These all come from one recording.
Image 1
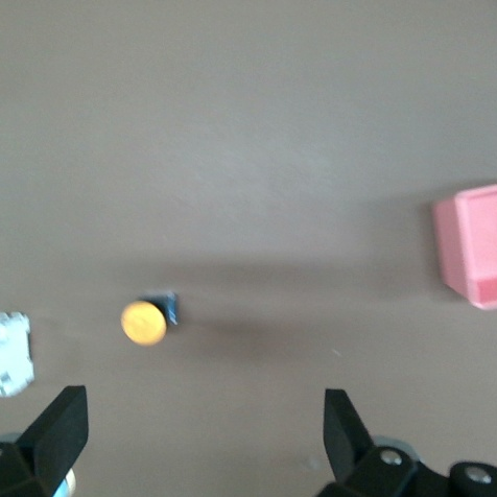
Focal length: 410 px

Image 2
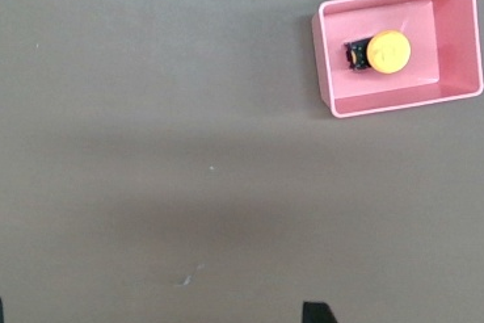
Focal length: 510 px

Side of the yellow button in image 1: left.
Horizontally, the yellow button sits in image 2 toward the right.
